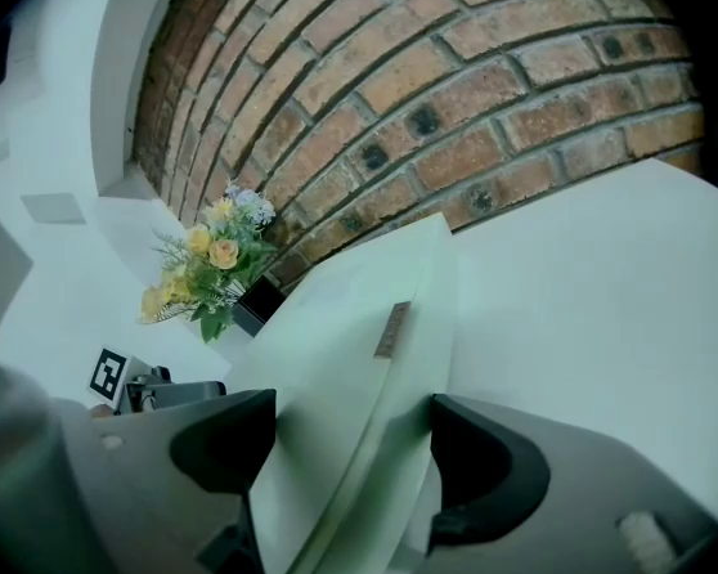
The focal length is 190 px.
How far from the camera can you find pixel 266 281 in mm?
378

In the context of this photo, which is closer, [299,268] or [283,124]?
[283,124]

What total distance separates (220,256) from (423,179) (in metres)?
0.279

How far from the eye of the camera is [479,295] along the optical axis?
0.177 meters

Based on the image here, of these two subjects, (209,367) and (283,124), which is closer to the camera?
(283,124)

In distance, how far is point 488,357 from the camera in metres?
0.134

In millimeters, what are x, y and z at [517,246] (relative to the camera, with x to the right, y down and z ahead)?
(175, -47, 181)

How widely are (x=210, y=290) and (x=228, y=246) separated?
3.03 inches

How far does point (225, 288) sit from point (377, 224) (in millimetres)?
251

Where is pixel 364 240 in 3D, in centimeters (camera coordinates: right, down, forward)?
(1.0, -7.7, 31.5)

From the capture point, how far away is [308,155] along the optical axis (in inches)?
9.84

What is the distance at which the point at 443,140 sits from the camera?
0.635 feet

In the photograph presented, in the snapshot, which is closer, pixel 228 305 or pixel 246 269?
pixel 228 305

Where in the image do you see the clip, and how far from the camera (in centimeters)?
[391, 330], 9.2 centimeters

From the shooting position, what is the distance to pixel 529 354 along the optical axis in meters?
0.114

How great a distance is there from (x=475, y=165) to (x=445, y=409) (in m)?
0.260

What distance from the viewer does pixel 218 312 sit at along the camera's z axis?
258 millimetres

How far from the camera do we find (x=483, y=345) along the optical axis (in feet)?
0.470
